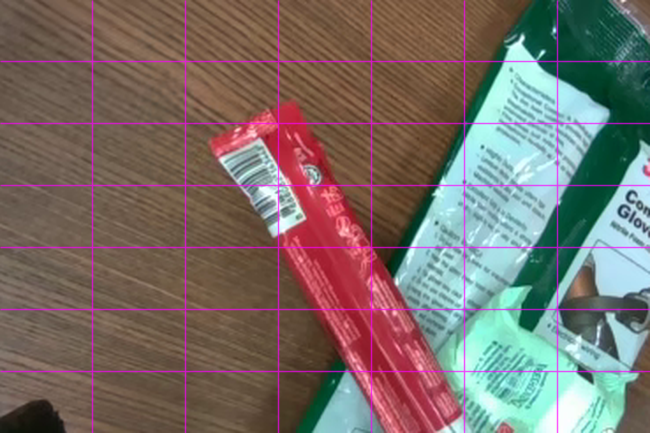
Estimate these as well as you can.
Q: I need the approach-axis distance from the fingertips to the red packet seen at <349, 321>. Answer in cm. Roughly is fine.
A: 9
